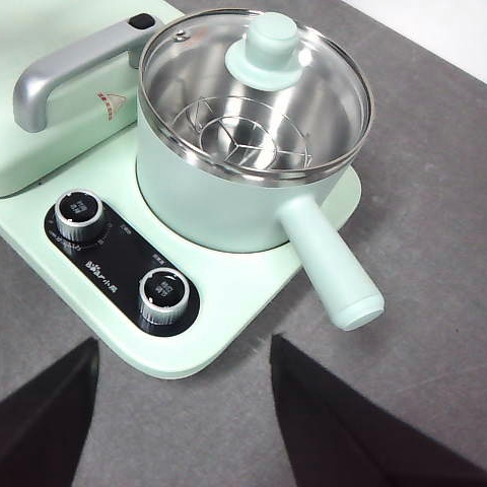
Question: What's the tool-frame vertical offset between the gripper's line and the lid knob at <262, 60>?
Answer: 2.9in up

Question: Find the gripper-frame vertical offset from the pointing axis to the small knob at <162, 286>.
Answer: 2.5in down

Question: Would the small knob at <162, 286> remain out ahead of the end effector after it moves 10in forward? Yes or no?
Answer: no

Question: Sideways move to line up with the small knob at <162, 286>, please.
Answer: 0.6in left

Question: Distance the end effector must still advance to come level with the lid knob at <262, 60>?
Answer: 7.6in

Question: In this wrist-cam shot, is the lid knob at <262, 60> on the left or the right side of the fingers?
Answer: right

